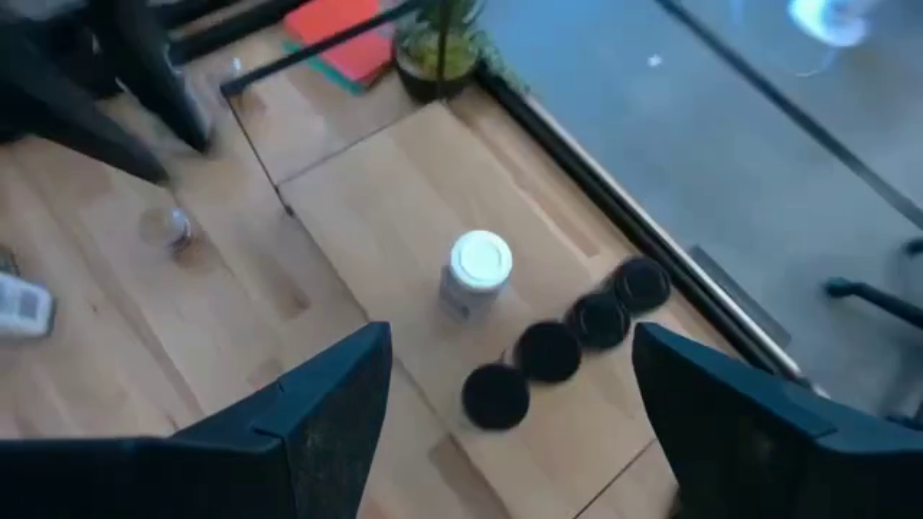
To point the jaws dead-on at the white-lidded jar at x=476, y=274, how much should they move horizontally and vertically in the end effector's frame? It's 0.7 cm left and 6.9 cm down.
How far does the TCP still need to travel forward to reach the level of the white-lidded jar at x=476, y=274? 21.2 cm from the fingertips.
